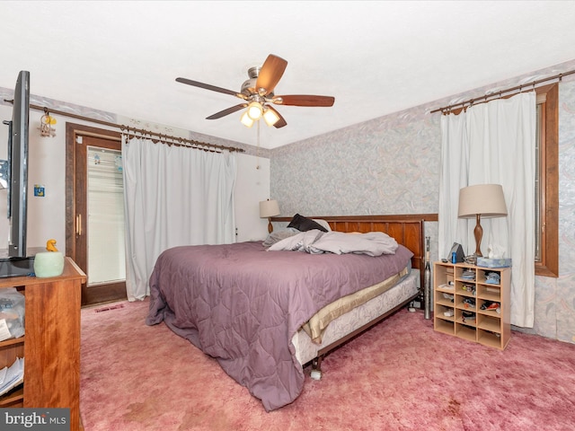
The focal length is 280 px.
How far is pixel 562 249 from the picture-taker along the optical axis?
252 centimetres

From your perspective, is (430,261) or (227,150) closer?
(430,261)

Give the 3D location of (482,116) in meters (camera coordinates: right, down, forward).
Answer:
(2.00, -1.01, 2.86)

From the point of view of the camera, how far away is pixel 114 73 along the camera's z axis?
8.77 feet

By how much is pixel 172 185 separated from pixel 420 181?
3.38 metres

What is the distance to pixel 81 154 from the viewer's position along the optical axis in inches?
137

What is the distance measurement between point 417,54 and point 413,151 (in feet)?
4.28

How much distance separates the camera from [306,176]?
4770mm

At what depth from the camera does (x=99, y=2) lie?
178 centimetres

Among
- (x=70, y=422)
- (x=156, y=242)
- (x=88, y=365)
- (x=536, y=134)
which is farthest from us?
(x=156, y=242)

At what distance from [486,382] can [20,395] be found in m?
2.62

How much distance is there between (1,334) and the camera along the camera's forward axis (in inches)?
46.6

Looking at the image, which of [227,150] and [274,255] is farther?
[227,150]

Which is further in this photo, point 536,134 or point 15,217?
point 536,134

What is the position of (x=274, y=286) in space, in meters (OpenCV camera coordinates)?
(-0.08, 0.45, 1.76)

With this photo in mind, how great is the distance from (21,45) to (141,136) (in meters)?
1.68

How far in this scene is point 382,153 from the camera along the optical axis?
3758mm

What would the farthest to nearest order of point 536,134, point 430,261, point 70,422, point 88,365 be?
point 430,261 → point 536,134 → point 88,365 → point 70,422

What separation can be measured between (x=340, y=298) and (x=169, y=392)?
1290 mm

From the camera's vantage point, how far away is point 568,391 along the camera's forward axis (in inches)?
70.1

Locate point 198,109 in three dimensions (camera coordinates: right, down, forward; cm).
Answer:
(-114, -135, 356)

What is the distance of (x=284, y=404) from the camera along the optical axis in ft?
5.21

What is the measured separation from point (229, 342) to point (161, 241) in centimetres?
251
